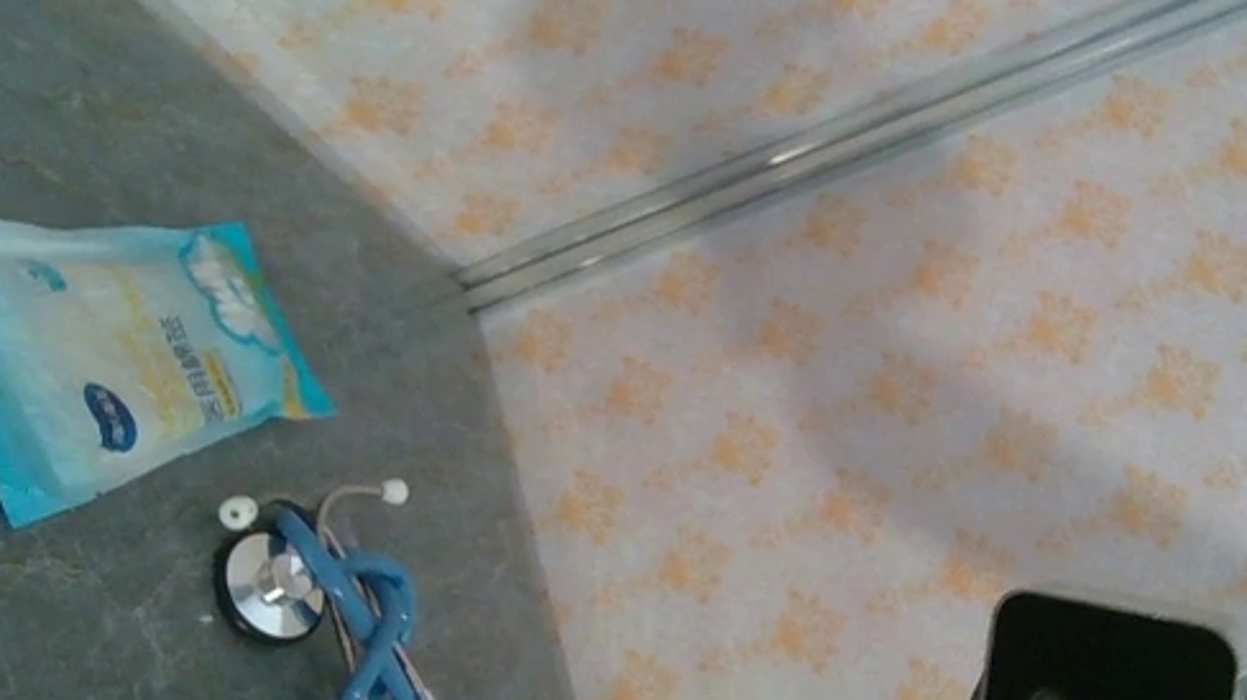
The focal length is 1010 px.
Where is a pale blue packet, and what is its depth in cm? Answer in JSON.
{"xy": [123, 348], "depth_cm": 33.9}
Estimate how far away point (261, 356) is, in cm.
40.8
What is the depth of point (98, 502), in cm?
31.9
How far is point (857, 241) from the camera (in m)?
0.775
